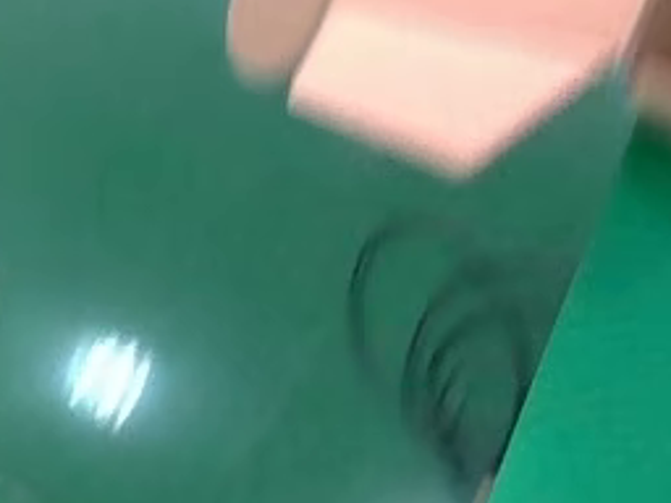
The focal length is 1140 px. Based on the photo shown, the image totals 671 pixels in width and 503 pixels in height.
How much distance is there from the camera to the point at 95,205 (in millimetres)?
1433

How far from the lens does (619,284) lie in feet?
1.176

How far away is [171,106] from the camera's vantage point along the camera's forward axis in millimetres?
1393

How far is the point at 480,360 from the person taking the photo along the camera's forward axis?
106.6 centimetres

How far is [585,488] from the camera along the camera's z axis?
1.157ft

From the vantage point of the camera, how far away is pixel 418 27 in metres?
0.423

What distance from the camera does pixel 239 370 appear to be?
1.237m

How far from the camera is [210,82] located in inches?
53.63

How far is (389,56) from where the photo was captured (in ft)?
1.401
